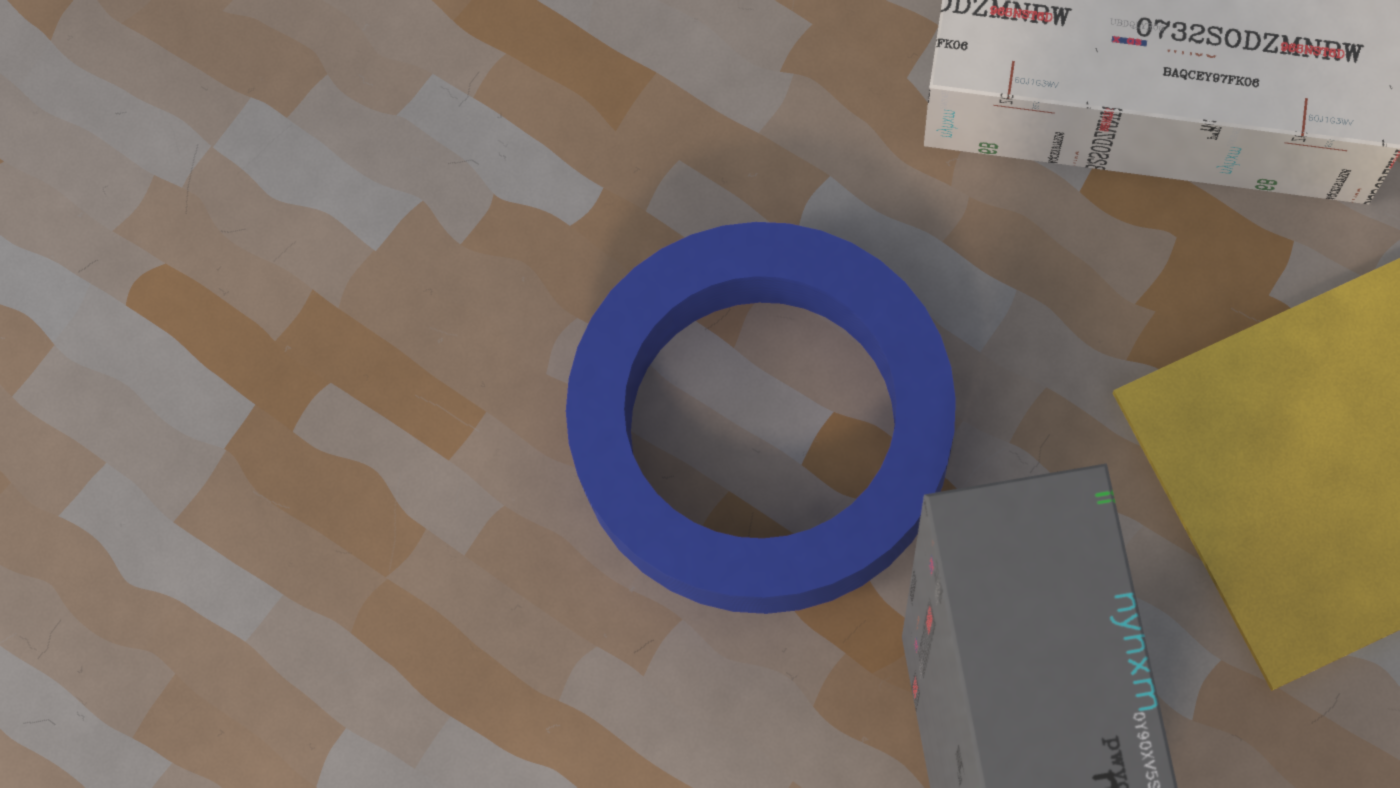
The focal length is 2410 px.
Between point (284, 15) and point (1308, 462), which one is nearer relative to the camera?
point (1308, 462)

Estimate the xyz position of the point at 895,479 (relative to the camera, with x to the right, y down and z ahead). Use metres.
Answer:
(0.054, 0.024, 0.664)

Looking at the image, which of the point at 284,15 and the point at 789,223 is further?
the point at 284,15

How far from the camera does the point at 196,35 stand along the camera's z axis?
0.738 meters

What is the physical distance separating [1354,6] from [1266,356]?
10.1 cm

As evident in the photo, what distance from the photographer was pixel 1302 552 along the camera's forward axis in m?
0.673

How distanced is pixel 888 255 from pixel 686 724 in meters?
0.150

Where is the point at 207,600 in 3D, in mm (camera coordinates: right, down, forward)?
(-141, 59, 689)

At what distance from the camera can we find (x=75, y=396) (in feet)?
2.323

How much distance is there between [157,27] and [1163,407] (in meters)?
0.325

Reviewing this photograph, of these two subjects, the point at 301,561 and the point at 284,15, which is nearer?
the point at 301,561

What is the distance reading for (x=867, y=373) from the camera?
0.697 meters

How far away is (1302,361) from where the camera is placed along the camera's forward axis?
0.688 meters

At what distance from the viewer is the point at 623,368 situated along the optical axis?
67.7 cm

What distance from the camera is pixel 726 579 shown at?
0.658 m

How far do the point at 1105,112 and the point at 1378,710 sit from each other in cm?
18.1

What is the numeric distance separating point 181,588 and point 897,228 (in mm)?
233

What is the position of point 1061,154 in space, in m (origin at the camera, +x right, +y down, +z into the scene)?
(0.106, -0.070, 0.704)

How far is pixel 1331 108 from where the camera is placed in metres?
0.664

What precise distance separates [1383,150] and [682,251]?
7.73 inches

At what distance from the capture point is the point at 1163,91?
2.193 ft
